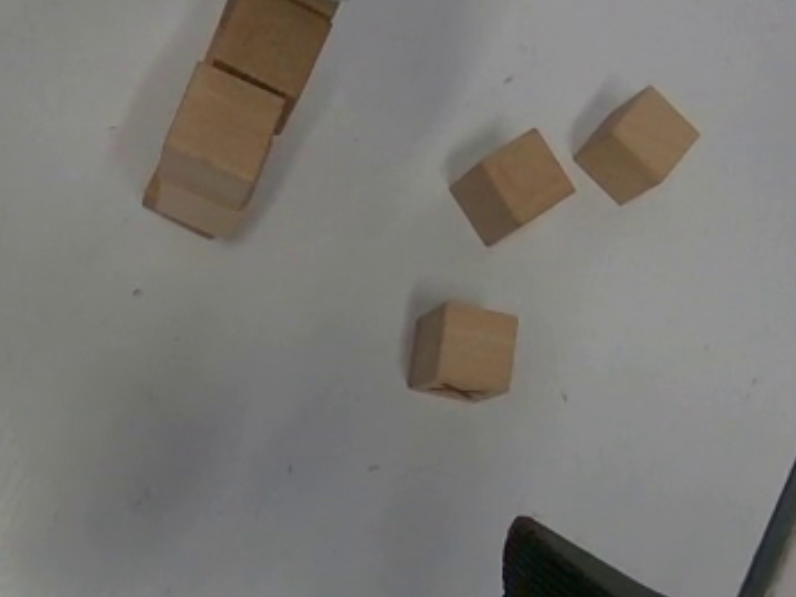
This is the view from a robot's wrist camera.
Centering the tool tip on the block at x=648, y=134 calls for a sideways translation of 0.153 meters to the right.
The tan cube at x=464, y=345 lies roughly 0.204 meters from the fingertips.
